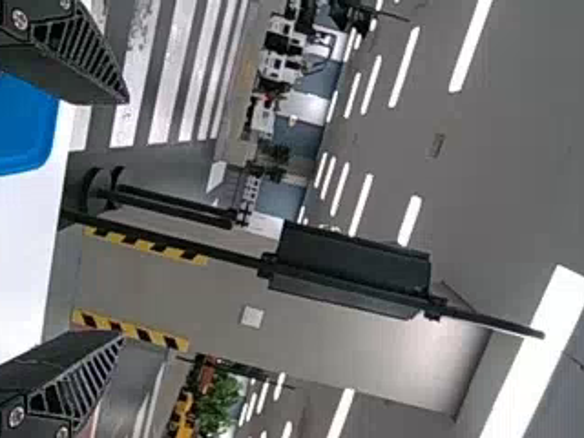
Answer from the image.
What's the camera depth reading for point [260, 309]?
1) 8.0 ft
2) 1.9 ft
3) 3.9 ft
1) 8.0 ft
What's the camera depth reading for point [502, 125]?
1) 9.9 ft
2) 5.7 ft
1) 9.9 ft
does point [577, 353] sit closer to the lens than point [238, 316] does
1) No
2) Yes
2) Yes
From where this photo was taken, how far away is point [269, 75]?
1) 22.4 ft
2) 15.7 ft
1) 22.4 ft
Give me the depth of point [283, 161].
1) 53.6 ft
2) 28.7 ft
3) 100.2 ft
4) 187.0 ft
2) 28.7 ft
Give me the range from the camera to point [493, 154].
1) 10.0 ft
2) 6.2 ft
1) 10.0 ft
